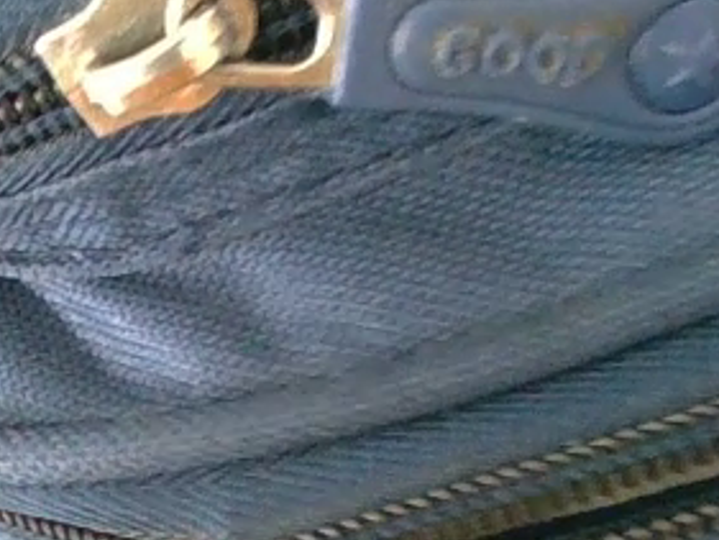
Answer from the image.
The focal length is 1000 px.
The surface at 576,533 appears at a camera distance of 0.09 m.
In camera coordinates, the surface at 438,431 has a depth of 0.09 m.
The camera sees the surface at 669,467 at a depth of 0.08 m.
